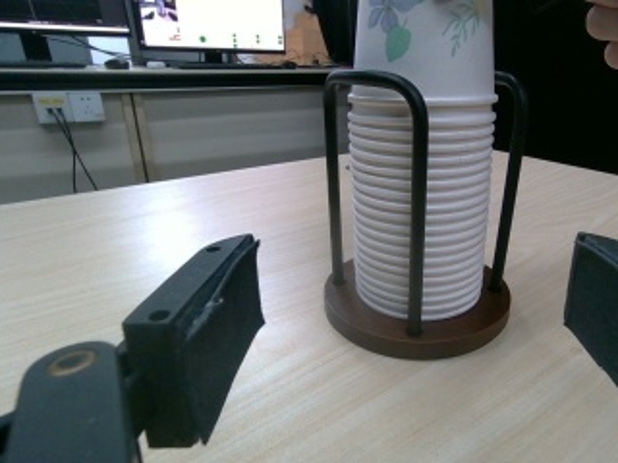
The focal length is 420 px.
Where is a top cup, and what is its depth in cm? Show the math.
Location: (421, 37)
Edges: (356, 50), (491, 50)
Apparent span = 491 - 356 = 135 px
Real span ~ 5.9 cm
Distance from the camera = focal length * real span / apparent span = 420 * 5.9 / 135 = 18.4 cm
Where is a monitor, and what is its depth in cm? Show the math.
Location: (217, 27)
Edges: (136, 30), (282, 30)
Apparent span = 282 - 136 = 146 px
Real span ~ 56.1 cm
Distance from the camera = focal length * real span / apparent span = 420 * 56.1 / 146 = 161.4 cm
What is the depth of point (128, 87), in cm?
128.0
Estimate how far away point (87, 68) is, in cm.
125.0
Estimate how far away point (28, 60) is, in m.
1.442
